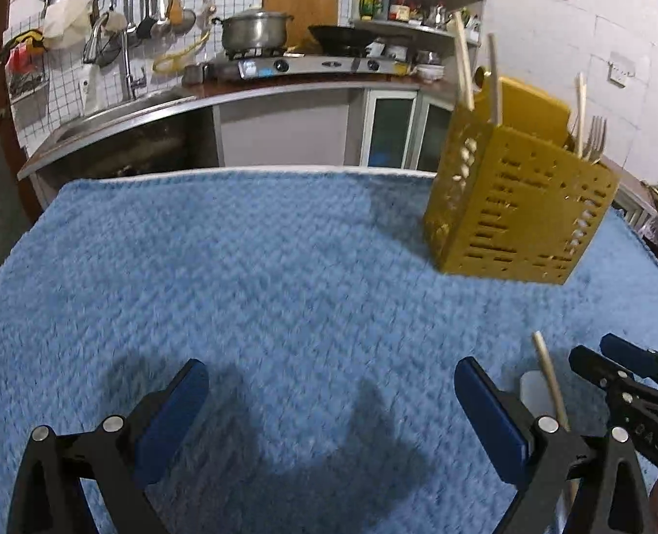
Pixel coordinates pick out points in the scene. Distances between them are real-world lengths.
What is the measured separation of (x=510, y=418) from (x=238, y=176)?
33.6 cm

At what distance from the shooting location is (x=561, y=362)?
172 millimetres

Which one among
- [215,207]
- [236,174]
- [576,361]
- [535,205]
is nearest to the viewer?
[576,361]

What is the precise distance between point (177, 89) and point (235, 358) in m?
1.194

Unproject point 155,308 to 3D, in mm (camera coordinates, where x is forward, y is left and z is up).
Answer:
(187, 123, -29)

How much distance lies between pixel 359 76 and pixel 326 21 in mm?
555

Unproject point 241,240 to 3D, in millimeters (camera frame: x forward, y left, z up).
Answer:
(246, 73, 23)

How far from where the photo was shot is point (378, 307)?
0.203 metres

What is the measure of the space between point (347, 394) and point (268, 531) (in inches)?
3.46

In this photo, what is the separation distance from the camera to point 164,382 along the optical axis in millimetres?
149

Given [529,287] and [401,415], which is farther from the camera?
[529,287]

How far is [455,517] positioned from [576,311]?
0.722 ft

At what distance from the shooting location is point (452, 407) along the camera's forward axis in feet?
0.494

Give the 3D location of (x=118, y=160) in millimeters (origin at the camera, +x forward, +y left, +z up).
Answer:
(692, 624, 324)

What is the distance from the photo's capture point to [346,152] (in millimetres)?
1235

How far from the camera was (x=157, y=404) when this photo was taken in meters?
0.074

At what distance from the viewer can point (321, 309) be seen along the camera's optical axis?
199mm

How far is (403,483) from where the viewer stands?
11.9cm

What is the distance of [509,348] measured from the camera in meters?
0.182

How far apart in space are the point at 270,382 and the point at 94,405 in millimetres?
117

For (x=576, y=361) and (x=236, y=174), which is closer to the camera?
(x=576, y=361)

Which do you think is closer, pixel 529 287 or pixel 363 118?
pixel 529 287

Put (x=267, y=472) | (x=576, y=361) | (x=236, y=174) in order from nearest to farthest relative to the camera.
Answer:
(x=267, y=472) → (x=576, y=361) → (x=236, y=174)
